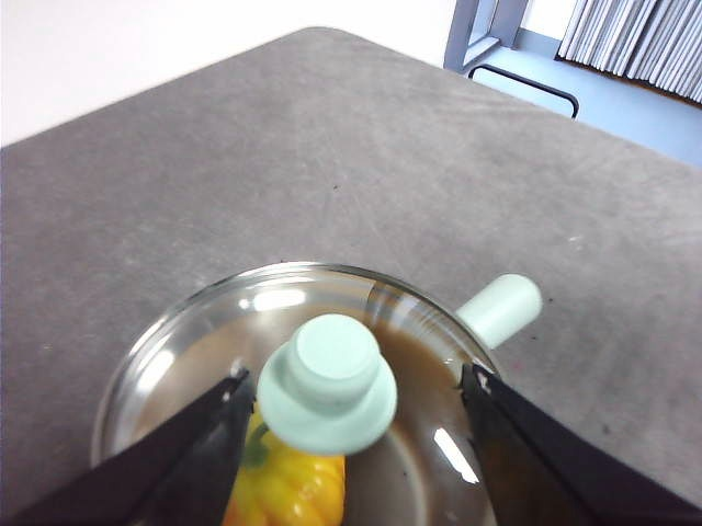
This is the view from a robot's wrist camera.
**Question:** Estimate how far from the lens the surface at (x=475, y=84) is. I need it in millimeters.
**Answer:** 760 millimeters

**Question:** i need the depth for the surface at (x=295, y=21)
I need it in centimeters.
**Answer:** 80.7 centimeters

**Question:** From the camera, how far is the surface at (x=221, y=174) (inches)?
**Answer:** 20.6 inches

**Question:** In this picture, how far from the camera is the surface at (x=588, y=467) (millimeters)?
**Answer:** 77 millimeters

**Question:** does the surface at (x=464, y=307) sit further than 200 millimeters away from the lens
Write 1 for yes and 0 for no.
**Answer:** 1

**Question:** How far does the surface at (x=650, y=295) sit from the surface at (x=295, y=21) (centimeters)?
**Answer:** 65.6 centimeters

